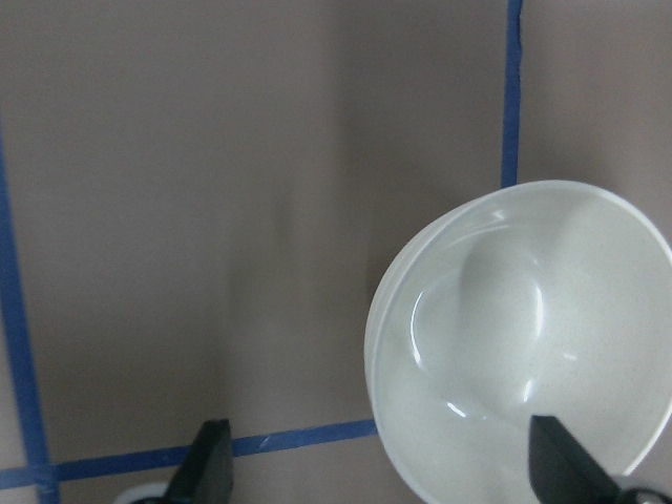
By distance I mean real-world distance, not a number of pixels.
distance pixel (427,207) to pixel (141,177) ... 152 mm
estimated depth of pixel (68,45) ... 225 mm
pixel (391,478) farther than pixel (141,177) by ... 63 mm
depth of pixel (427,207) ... 278 mm
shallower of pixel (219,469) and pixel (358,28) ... Pixel (219,469)
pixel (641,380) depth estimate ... 248 mm
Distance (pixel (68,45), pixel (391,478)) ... 293 mm
